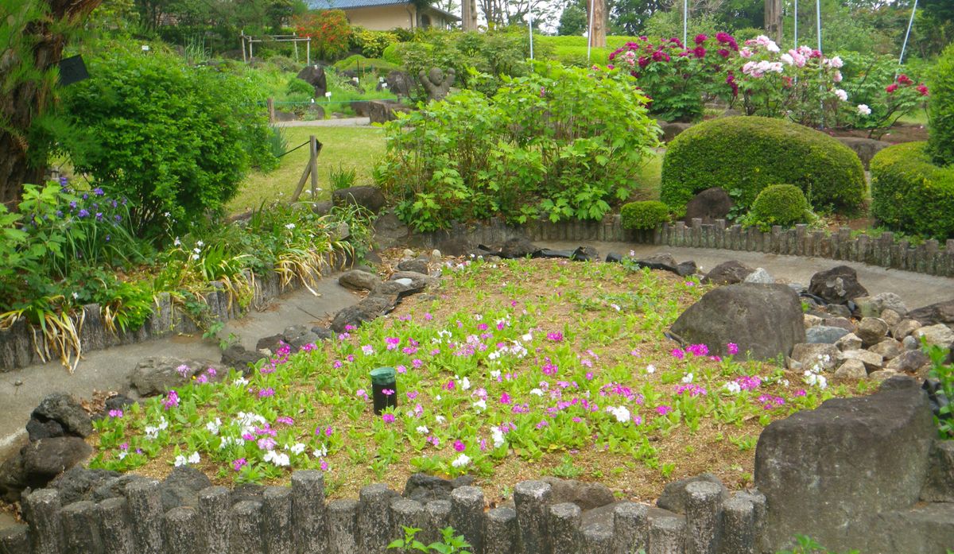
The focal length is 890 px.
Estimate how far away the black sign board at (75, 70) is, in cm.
648.0
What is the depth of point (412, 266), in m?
8.984
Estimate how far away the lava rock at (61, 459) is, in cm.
465.2
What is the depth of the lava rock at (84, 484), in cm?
429.7
